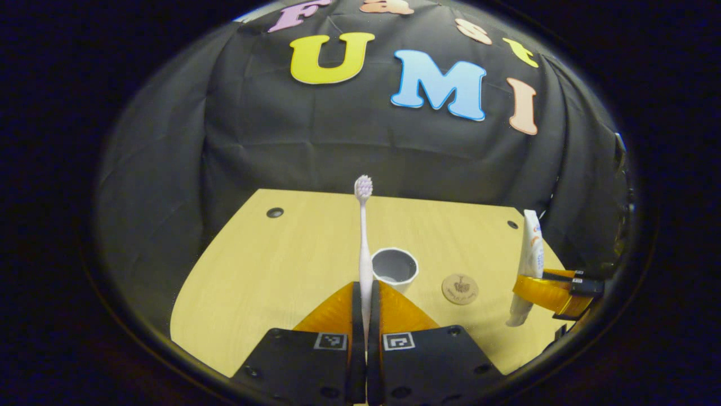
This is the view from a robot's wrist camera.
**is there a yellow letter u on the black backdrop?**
yes, there is

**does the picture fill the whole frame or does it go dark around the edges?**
it goes black around the edges, with the scene showing inside a rounded fisheye view.

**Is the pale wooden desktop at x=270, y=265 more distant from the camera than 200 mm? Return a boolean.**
true

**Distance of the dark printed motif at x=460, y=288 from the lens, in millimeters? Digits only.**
340

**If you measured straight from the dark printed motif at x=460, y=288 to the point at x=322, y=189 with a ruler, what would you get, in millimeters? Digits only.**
657

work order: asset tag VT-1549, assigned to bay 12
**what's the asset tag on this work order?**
the asset tag is VT-1549.

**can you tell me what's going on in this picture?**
a gripper holds a toothbrush upright over a pale wooden table with a cup and a round coaster, while another gripper on the right holds a white tube, and colourful letters hang on a black cloth behind.

